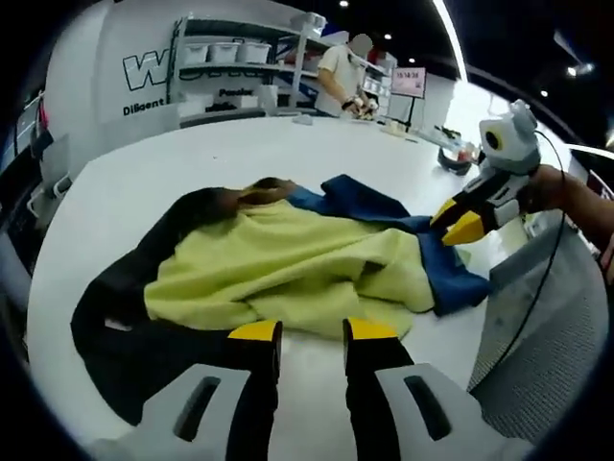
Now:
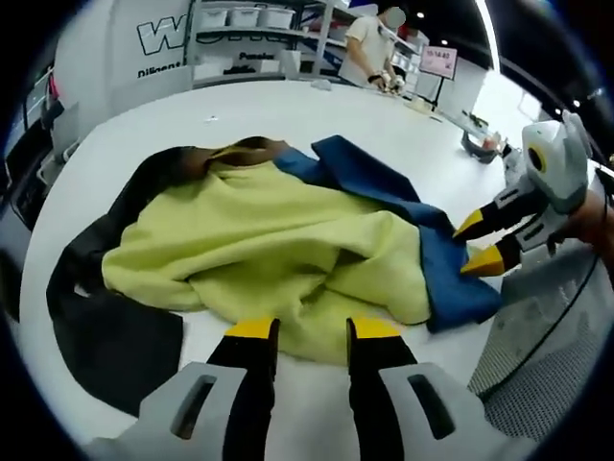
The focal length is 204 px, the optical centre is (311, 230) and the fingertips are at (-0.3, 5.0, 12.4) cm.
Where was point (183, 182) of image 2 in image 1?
[216, 220]
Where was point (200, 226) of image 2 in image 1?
[239, 256]
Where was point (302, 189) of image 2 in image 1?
[321, 220]
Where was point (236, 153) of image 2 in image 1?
[255, 193]
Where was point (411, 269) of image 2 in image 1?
[416, 270]
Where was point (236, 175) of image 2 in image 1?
[260, 212]
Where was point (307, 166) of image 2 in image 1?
[317, 201]
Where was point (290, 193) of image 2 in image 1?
[312, 224]
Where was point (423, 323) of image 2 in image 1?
[431, 310]
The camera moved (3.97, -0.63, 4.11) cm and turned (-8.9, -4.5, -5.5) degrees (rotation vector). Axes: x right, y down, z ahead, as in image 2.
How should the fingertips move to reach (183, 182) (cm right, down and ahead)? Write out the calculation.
In image 1: (216, 220)
Lens distortion: too large to triangulate
Depth ≈ 17.3 cm
Right of the camera ≈ -12.9 cm
Down from the camera ≈ -4.8 cm
From the fingertips = (right, down, depth) − fingertips = (-12.9, -4.8, 17.3) − (-0.3, 5.0, 12.4) = (-12.6, -9.8, 4.9) cm
Would closing now pinch that exact spot? no
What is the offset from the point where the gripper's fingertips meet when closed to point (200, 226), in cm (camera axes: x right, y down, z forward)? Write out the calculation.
In image 1: (239, 256)
Lens distortion: too large to triangulate
Depth ≈ 15.6 cm
Right of the camera ≈ -9.5 cm
Down from the camera ≈ -0.4 cm
From the fingertips = (right, down, depth) − fingertips = (-9.5, -0.4, 15.6) − (-0.3, 5.0, 12.4) = (-9.2, -5.4, 3.2) cm
Would closing now pinch that exact spot? no
